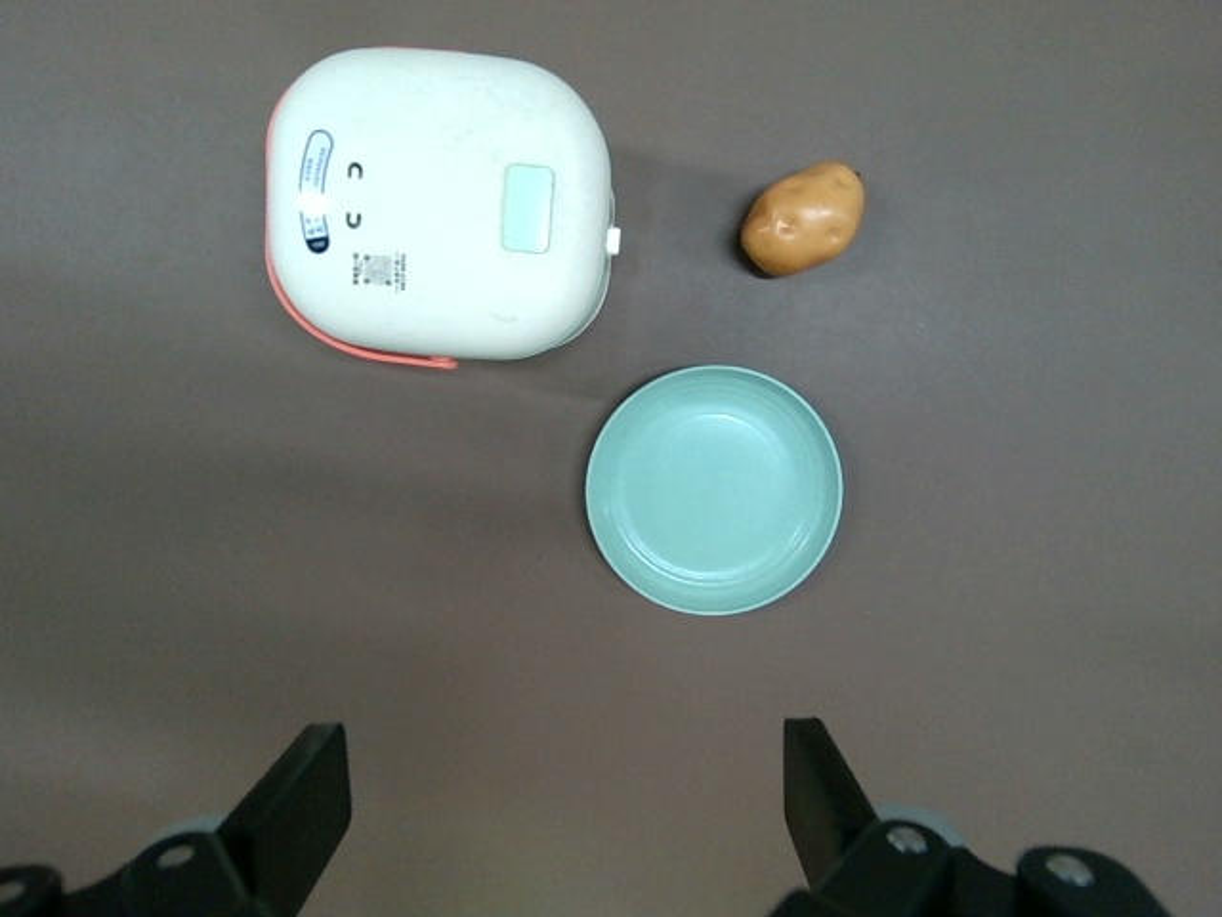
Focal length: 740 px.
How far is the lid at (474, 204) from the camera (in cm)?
40.6
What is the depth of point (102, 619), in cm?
63.4
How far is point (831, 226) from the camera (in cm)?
50.9
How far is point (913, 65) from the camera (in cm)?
53.8
